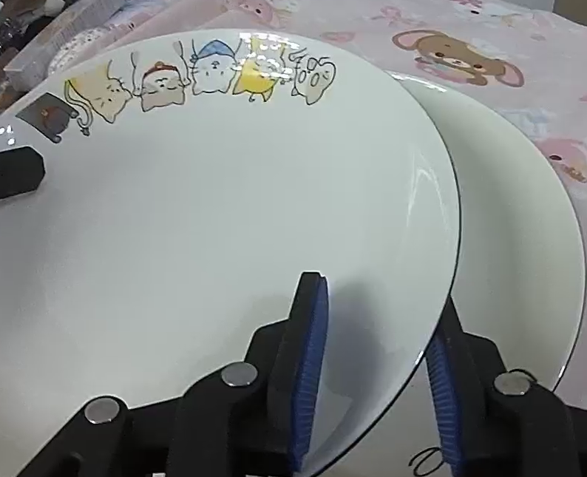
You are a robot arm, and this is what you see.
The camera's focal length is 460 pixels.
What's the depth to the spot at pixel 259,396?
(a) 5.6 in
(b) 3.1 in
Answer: (b)
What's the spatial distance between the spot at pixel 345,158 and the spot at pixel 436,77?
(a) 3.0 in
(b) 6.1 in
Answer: (b)
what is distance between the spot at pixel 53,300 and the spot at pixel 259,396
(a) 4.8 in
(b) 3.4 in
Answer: (a)
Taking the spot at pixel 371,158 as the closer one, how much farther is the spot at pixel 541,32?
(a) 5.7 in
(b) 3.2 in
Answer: (a)
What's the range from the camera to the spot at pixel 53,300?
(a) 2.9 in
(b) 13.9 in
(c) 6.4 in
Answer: (c)
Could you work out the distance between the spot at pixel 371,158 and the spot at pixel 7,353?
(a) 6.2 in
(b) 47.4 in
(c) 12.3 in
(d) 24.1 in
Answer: (a)
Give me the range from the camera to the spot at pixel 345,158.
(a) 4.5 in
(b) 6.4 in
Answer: (b)
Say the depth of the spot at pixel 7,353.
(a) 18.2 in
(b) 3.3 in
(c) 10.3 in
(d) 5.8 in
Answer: (d)
